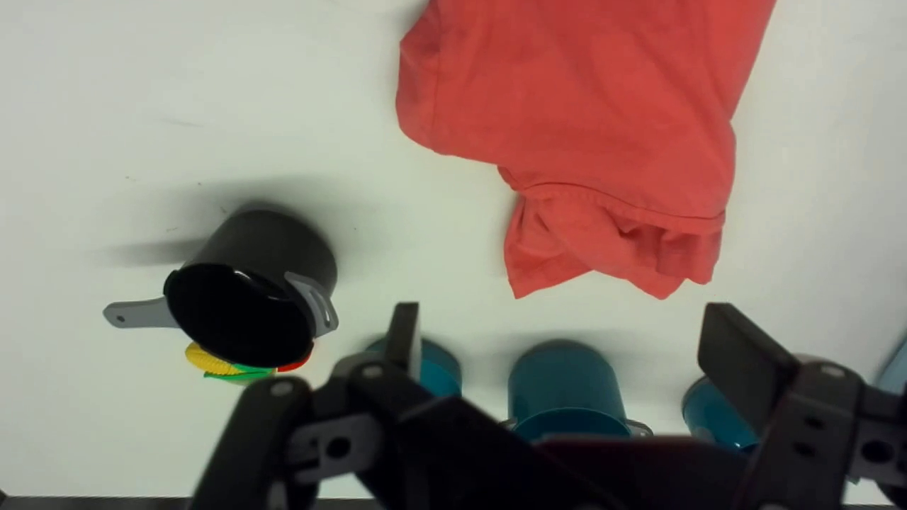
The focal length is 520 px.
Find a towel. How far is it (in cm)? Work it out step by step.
Pixel: (577, 93)
Edges: (431, 149), (734, 149)
Span in the image = 734 - 431 = 303 px
Real span: about 18.6 cm
Distance = focal length * real span / span in the image = 520 * 18.6 / 303 = 31.9 cm
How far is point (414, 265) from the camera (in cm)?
46.6
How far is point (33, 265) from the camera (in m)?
0.50
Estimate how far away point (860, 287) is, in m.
0.46
